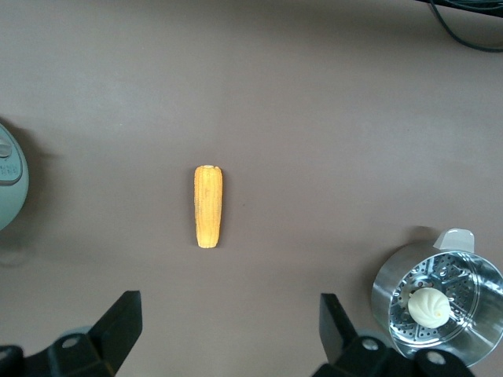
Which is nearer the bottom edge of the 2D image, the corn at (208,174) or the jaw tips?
The jaw tips.
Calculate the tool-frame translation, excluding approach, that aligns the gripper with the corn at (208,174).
Left: 6.6 centimetres and up: 4.2 centimetres.
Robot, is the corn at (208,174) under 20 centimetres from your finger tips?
No.
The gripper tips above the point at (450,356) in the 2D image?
Yes.
